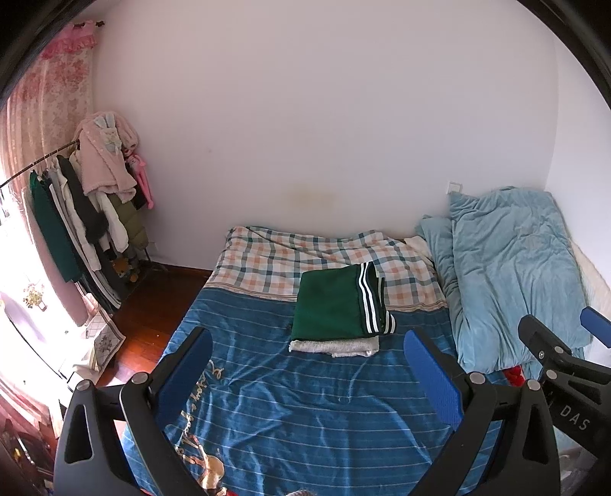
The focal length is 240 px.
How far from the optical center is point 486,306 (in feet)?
2.153

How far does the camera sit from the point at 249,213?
1.294 m

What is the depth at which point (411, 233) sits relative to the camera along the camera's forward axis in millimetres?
1207

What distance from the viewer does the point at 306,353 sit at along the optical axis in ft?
2.430

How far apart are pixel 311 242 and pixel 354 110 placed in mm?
704

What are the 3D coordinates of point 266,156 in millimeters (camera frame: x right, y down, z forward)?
(-208, -506, 1088)

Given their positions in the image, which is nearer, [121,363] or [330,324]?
[330,324]

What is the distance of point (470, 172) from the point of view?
93.3 cm

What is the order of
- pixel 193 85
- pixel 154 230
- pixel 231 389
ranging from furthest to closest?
pixel 154 230
pixel 193 85
pixel 231 389

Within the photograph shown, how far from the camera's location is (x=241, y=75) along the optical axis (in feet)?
2.754

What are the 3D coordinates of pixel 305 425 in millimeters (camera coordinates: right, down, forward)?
(-5, 478, 534)

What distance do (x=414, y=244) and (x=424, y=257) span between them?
94 millimetres

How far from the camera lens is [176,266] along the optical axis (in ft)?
5.492

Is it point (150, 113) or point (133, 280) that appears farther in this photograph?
point (133, 280)

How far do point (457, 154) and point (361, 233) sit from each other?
2.229ft

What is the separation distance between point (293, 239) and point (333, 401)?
846 millimetres

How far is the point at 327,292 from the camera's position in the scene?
2.608ft

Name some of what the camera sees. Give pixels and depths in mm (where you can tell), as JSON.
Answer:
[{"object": "bunched light blue duvet", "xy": [512, 267]}, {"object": "folded white towel", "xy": [334, 346], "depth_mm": 708}, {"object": "plaid sheet", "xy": [275, 263], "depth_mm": 1095}, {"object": "folded green garment", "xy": [328, 305], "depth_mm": 761}, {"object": "clothes rack", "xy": [88, 214]}, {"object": "blue striped sheet", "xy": [306, 412], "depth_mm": 568}]
